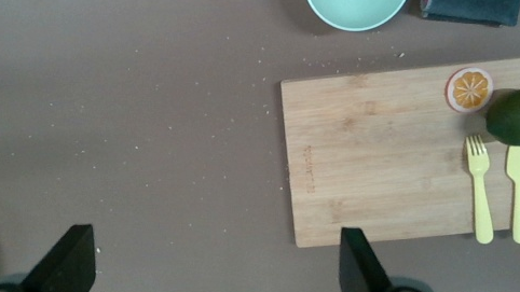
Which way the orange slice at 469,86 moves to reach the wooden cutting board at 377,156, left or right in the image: left.
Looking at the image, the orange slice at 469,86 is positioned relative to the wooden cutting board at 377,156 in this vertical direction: up.
